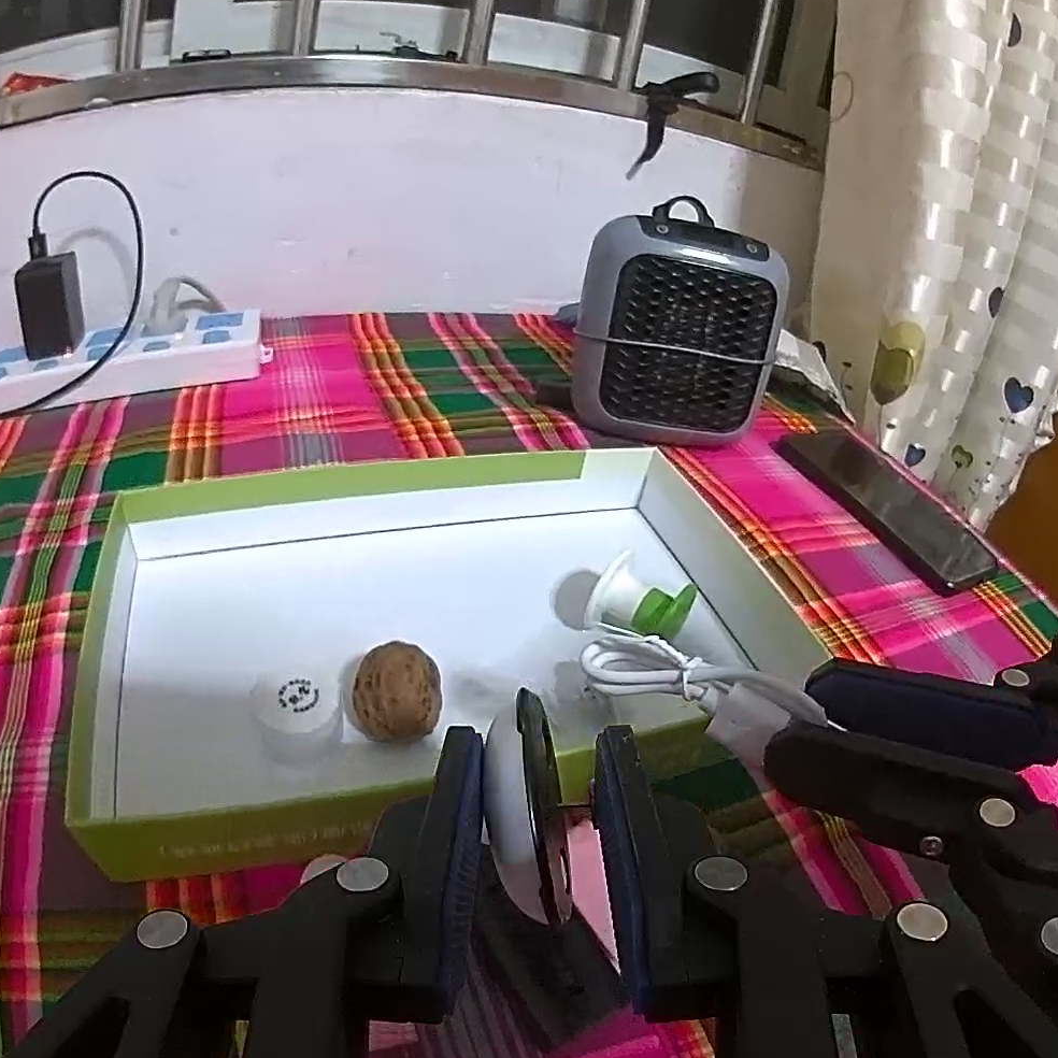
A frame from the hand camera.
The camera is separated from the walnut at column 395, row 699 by eighteen centimetres.
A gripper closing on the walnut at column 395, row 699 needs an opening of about three centimetres.
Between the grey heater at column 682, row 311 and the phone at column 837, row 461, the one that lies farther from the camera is the phone.
